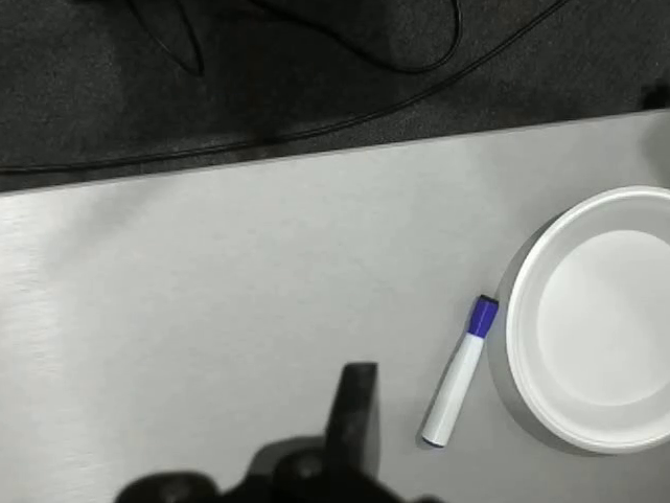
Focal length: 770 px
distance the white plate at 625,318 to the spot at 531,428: 125 mm
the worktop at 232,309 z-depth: 594 mm
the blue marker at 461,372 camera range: 616 mm
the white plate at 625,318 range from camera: 635 mm
